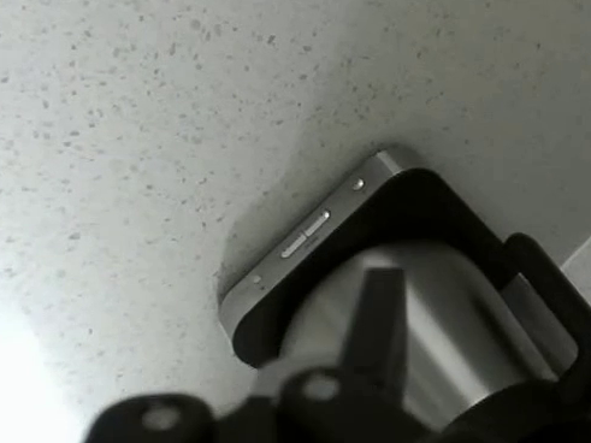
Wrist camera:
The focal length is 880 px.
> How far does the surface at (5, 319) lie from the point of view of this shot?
Estimated at 536 millimetres.
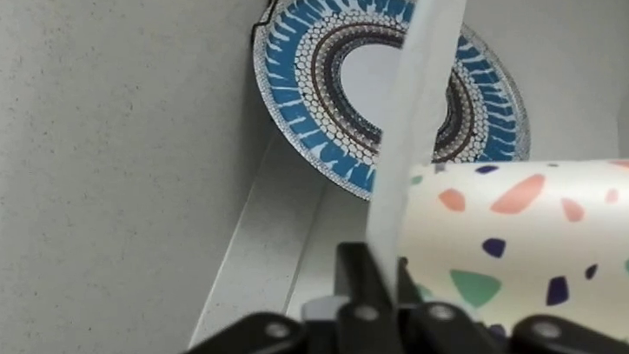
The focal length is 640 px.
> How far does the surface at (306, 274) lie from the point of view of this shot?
Estimated at 853 millimetres.
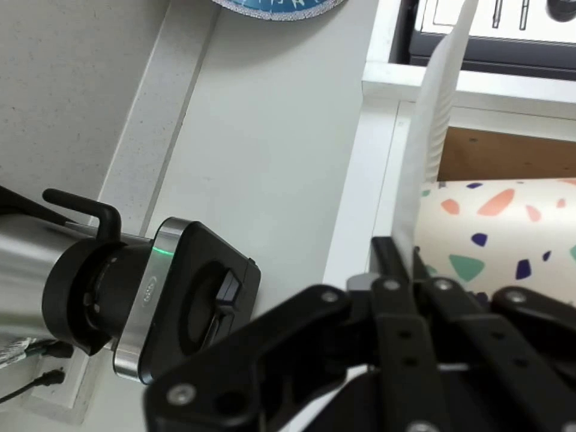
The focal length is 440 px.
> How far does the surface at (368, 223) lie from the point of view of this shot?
Estimated at 350 millimetres.
